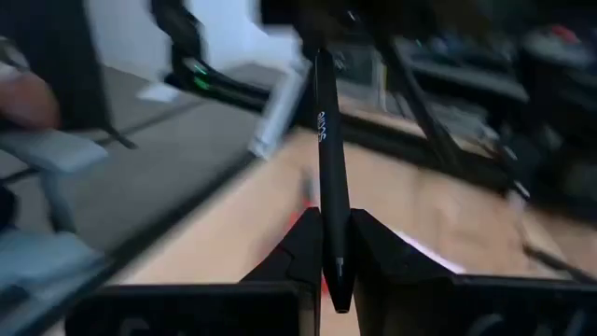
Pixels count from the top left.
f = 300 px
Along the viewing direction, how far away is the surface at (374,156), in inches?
17.1 inches
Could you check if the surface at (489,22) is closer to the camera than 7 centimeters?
no
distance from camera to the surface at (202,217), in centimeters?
28.8 centimeters
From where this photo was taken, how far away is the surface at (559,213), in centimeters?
37.8 centimeters
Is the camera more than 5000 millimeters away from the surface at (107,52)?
no
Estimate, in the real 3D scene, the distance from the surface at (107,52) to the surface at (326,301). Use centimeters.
330.9 centimeters
